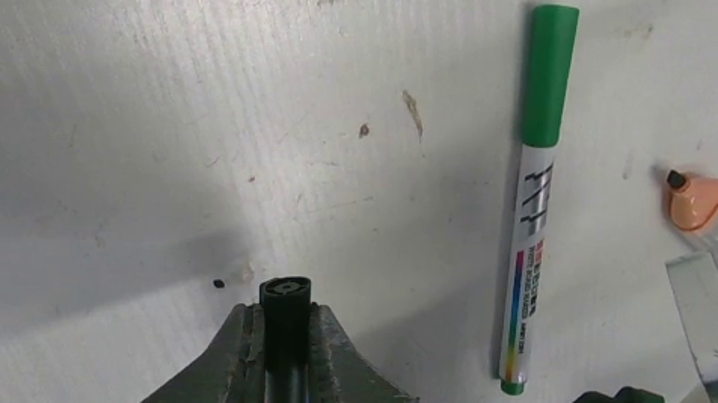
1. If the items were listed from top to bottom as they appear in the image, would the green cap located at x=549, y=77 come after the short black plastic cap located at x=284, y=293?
no
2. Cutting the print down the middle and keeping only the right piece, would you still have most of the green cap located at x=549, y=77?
yes
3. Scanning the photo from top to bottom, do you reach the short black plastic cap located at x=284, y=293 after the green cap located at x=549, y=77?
yes
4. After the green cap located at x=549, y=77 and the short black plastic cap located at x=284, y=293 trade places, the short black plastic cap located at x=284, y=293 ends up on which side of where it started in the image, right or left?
right
